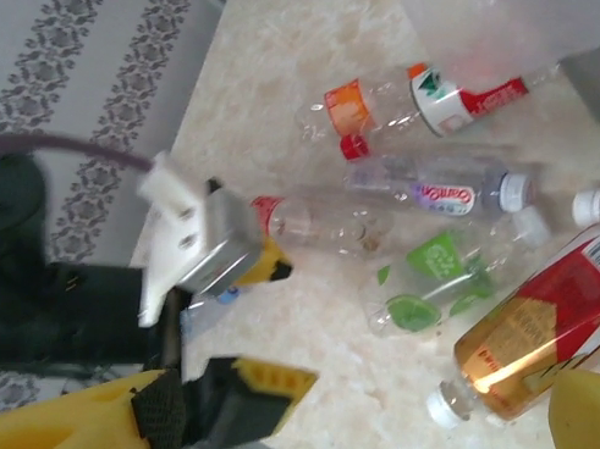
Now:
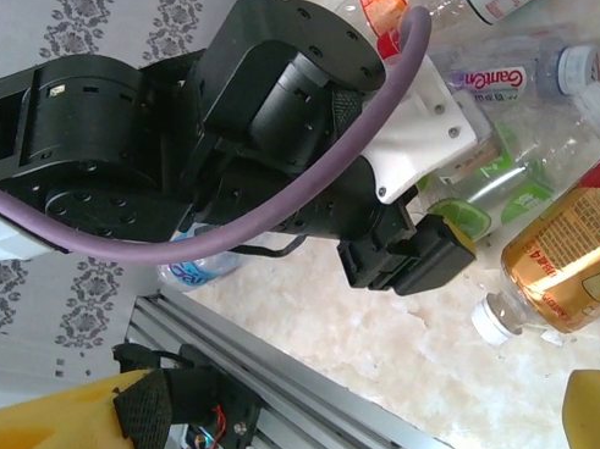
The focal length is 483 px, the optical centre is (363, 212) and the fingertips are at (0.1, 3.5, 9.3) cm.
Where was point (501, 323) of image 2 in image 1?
[452, 410]
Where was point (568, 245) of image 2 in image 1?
[510, 348]
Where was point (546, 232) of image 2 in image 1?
[492, 334]
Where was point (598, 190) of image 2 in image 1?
[534, 302]
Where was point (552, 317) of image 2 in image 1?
[497, 408]
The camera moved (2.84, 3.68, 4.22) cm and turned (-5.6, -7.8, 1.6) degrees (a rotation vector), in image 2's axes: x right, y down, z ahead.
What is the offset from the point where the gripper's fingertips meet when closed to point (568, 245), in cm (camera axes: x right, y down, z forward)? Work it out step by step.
Same point in image 1: (510, 348)
Lens distortion: small
Without the rotation = (510, 348) rotated by (5.6, 7.8, -1.6) degrees = (584, 299)
Parallax in y = 299 - 245 = 54 px
Pixels from centre = 299 - 212 = 87 px
Depth = (focal length * move down - pixels from centre * move ahead) / parallax = (483 * 3.68 - 87 * 4.22) / 54 = (1777.44 - 367.14) / 54 = 1410.3 / 54 = 26.1 cm
Right of the camera = (x - centre x) * depth / focal length = (568 - 363) * 26.1 / 483 = 11.1 cm
Down from the camera = (y - centre y) * depth / focal length = (245 - 212) * 26.1 / 483 = 1.8 cm
From the fingertips = (right, down, depth) - fingertips = (11.1, 1.8, 26.1) - (0.1, 3.5, 9.3) = (11.0, -1.7, 16.8) cm
Between the fingers? no
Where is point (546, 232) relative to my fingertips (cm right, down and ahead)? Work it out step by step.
Same point in image 1: (492, 334)
Lens distortion: small
Without the rotation = (492, 334) rotated by (5.6, 7.8, -1.6) degrees = (565, 285)
Parallax in y = 285 - 232 = 53 px
Pixels from centre = 285 - 212 = 73 px
Depth = (focal length * move down - pixels from centre * move ahead) / parallax = (483 * 3.68 - 73 * 4.22) / 53 = (1777.44 - 308.06) / 53 = 1469.38 / 53 = 27.7 cm
Right of the camera = (x - centre x) * depth / focal length = (546 - 363) * 27.7 / 483 = 10.5 cm
Down from the camera = (y - centre y) * depth / focal length = (232 - 212) * 27.7 / 483 = 1.1 cm
From the fingertips = (right, down, depth) - fingertips = (10.5, 1.1, 27.7) - (0.1, 3.5, 9.3) = (10.4, -2.4, 18.4) cm
Between the fingers? no
